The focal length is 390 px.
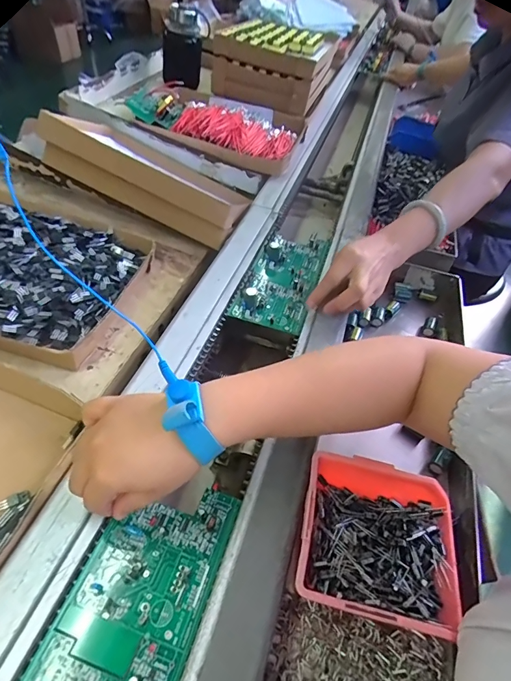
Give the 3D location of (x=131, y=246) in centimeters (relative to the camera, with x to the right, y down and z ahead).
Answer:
(-18.1, -13.6, 56.9)

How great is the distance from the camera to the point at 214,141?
2.456ft

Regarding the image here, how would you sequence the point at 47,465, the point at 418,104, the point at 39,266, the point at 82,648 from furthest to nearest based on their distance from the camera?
the point at 418,104, the point at 39,266, the point at 47,465, the point at 82,648

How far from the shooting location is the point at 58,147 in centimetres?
59.0

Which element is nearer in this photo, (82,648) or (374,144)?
(82,648)

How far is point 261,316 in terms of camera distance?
503 millimetres

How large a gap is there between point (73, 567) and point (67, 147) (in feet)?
1.841

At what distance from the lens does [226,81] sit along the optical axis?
89.0cm

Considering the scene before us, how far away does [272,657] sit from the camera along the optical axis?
30.5cm

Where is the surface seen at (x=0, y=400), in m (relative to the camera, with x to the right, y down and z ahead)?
(-0.251, 0.059, 0.387)

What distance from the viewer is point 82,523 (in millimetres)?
309

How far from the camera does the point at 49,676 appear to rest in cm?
25.4

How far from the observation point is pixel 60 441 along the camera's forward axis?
0.372 meters

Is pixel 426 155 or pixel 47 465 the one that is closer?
pixel 47 465

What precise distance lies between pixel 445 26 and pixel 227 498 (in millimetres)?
2240

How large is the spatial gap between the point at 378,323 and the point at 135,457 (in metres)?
0.421

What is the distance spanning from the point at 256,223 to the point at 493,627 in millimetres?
561

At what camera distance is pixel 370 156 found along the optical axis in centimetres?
90.0

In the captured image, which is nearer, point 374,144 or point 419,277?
point 419,277

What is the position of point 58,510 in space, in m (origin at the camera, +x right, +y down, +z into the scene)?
(-0.156, 0.135, 0.311)

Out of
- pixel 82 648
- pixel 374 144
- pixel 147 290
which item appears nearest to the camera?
pixel 82 648

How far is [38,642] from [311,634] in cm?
20.4

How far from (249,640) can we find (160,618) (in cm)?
6.5
